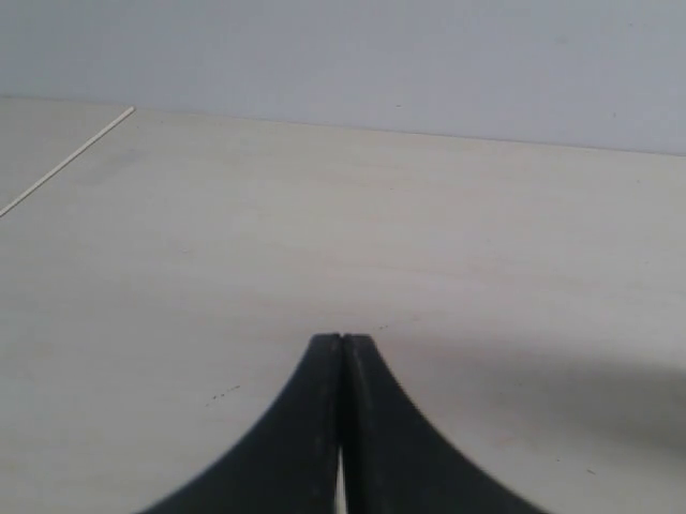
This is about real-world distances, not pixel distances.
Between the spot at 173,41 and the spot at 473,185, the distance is 15.5 inches.
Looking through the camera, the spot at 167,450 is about 11.7 inches away.
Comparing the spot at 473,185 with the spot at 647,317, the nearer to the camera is the spot at 647,317.
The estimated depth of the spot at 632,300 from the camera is 16.4 inches.
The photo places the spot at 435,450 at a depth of 2.9 inches.
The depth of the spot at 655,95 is 23.9 inches.
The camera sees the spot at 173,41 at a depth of 25.1 inches.
